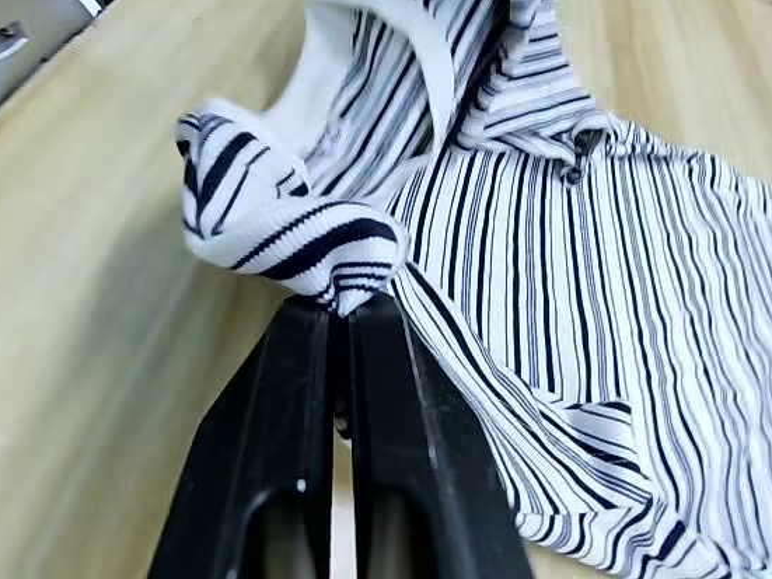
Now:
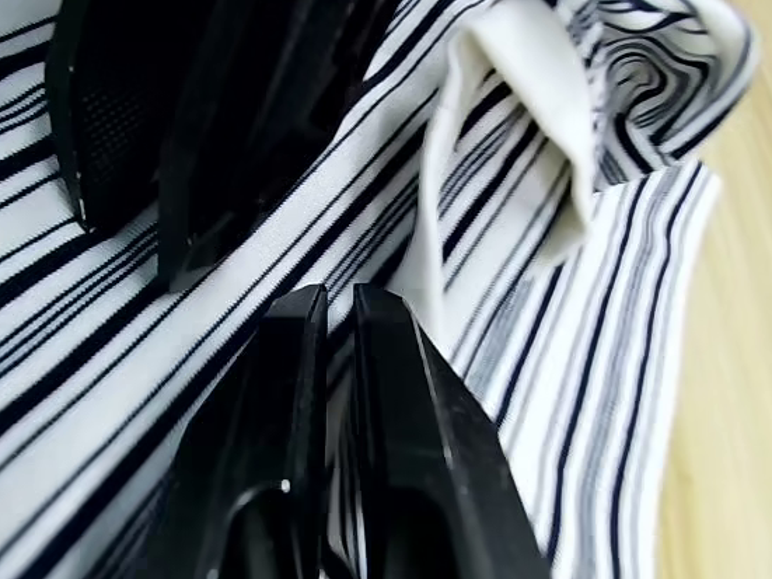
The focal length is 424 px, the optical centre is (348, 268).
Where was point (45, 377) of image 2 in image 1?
moved
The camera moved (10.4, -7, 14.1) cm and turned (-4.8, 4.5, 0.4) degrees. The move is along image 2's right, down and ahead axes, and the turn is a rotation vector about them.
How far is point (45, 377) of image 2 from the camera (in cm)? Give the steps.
Same point in image 1: it moved, so can't triangulate
Estimated depth ≈ 7.7 cm
